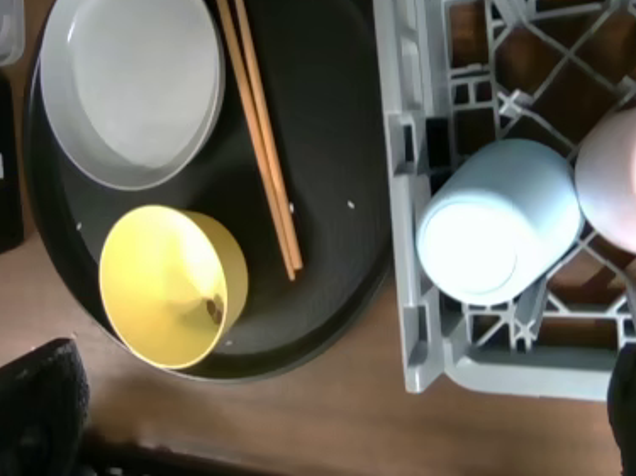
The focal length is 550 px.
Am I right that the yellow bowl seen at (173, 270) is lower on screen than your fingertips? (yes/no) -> No
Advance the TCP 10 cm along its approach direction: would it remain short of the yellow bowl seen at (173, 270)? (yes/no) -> Yes
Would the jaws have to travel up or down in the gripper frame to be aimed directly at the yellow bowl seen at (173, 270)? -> Down
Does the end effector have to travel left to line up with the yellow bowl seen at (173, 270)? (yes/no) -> Yes
